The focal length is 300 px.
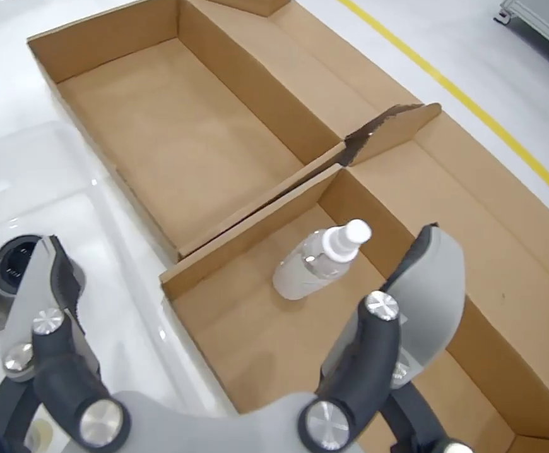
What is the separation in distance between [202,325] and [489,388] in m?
0.289

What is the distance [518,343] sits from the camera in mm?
286

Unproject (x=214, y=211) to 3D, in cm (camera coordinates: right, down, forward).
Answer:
(-7.0, -1.7, 33.2)

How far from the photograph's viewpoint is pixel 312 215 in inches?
14.19

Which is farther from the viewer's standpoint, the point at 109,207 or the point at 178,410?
the point at 109,207

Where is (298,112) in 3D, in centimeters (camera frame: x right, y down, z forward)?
(2.5, -13.3, 35.3)

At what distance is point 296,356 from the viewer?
29.4cm

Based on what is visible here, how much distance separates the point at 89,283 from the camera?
0.273 metres

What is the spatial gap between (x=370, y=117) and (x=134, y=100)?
1.051 feet

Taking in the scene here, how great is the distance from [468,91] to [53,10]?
6.465 feet

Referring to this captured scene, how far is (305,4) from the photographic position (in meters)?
1.700

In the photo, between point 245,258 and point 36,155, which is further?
point 245,258

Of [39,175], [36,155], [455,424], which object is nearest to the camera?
[36,155]

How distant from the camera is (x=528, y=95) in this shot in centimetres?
192.2

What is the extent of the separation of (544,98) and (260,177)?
8.033 feet

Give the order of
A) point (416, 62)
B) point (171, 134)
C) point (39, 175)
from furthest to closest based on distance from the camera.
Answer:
point (416, 62), point (171, 134), point (39, 175)

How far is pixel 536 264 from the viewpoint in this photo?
415 millimetres

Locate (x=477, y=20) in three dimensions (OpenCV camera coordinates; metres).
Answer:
(1.472, -1.481, 2.212)

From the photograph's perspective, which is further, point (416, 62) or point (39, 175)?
point (416, 62)

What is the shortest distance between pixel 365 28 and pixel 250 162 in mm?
1805

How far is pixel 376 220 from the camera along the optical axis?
32.0 centimetres

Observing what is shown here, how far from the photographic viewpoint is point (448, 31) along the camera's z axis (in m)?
2.002

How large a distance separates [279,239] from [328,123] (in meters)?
0.139
